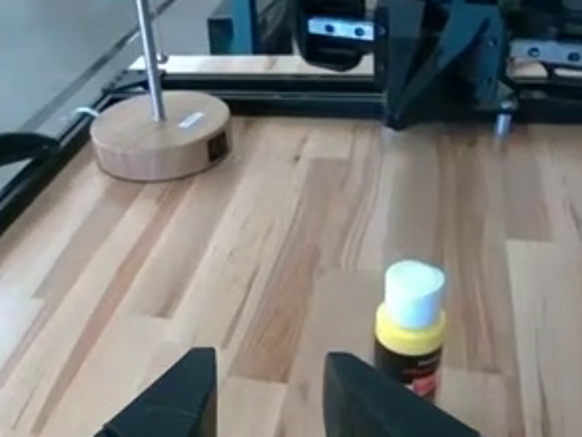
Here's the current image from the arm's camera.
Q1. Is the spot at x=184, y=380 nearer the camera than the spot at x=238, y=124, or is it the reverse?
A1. the spot at x=184, y=380

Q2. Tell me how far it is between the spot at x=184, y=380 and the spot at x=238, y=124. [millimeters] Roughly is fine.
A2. 626 mm

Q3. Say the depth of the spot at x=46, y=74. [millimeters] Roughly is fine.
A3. 3368 mm

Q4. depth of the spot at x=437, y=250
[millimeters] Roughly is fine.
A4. 497 mm

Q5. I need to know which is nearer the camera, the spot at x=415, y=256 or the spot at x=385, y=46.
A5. the spot at x=385, y=46

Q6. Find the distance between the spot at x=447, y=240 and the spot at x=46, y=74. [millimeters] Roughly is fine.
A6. 3286 mm

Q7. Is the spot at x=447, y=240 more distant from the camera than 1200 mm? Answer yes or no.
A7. no

